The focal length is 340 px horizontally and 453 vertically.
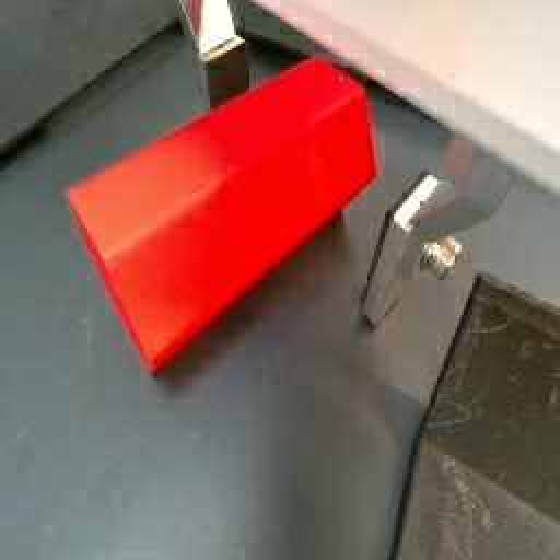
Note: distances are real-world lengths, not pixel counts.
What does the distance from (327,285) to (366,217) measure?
0.123ft

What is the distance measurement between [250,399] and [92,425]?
0.051 meters

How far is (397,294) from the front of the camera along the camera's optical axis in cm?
12.5

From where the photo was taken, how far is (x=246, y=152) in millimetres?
105

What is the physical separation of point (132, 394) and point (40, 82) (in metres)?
0.144

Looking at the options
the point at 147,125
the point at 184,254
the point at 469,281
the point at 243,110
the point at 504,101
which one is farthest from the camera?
the point at 147,125

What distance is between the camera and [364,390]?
117mm

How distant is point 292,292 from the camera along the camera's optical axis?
5.38 inches

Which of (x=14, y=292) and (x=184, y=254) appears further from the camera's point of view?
(x=14, y=292)

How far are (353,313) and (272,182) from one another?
51 mm

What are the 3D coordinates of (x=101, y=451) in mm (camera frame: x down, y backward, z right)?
(39, -105, -53)

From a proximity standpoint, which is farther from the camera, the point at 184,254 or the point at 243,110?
the point at 243,110

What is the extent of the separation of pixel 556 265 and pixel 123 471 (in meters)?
0.181

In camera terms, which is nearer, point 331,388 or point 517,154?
point 517,154

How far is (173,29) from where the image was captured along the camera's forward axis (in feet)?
0.797

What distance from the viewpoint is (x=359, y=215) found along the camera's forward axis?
159 mm

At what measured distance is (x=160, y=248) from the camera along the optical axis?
91mm

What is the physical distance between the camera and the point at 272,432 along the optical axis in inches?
4.32

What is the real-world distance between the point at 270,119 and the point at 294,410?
2.88 inches

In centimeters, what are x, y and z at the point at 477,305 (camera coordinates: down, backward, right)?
(0.5, -9.5, 5.7)

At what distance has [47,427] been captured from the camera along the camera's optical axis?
108 millimetres

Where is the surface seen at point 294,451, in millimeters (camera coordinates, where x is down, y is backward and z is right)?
(40, -107, 7)

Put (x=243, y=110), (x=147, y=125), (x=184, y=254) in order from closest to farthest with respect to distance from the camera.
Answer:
(x=184, y=254), (x=243, y=110), (x=147, y=125)
